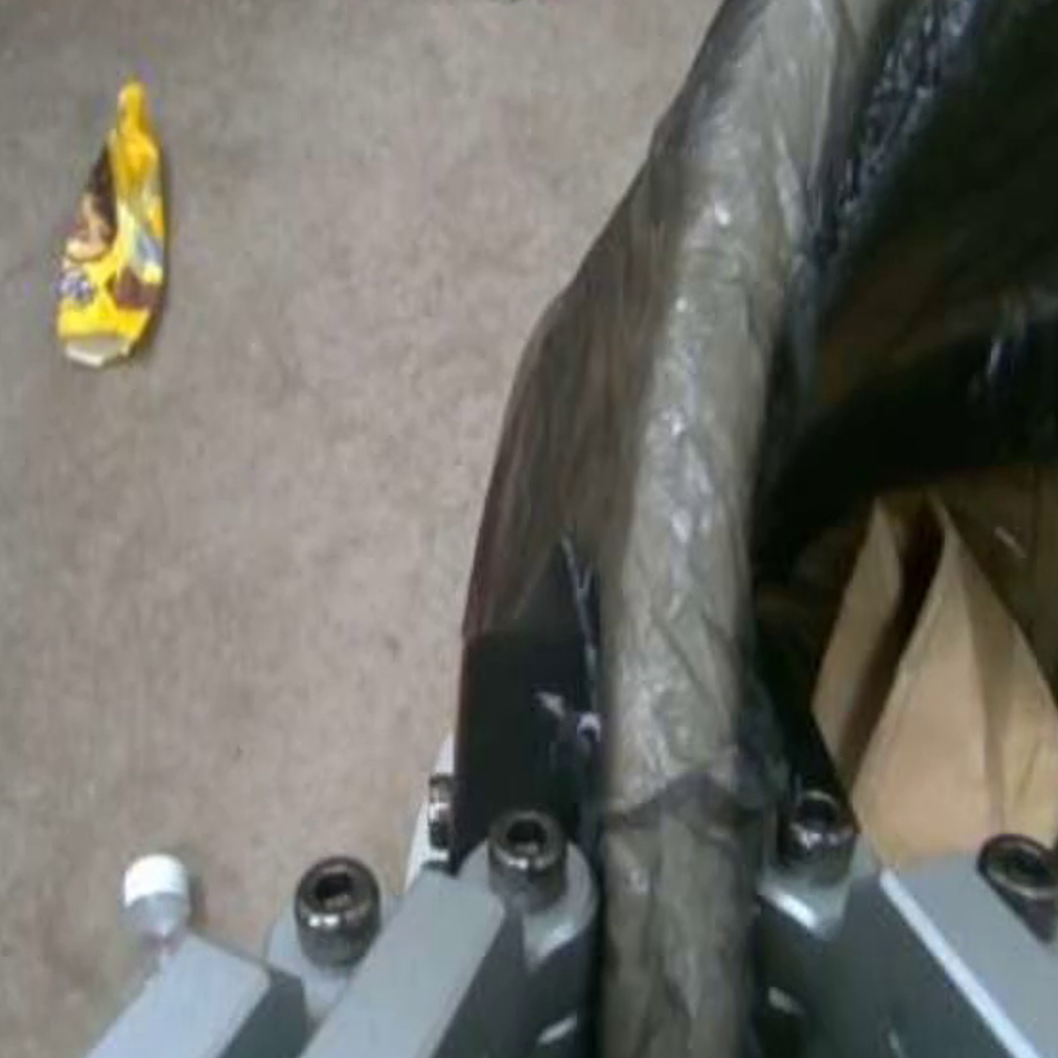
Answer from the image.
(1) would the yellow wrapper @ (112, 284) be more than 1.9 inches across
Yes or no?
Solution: Yes.
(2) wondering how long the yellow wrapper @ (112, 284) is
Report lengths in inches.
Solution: 8.0 inches.
